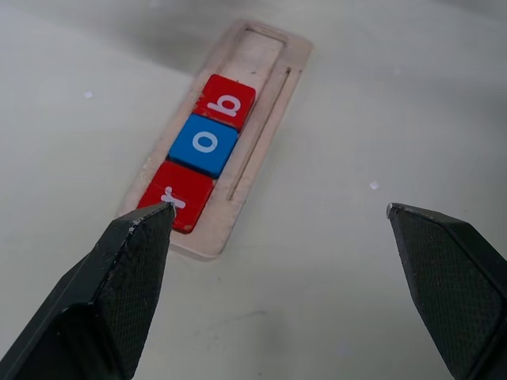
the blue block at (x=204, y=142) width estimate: 3.0 cm
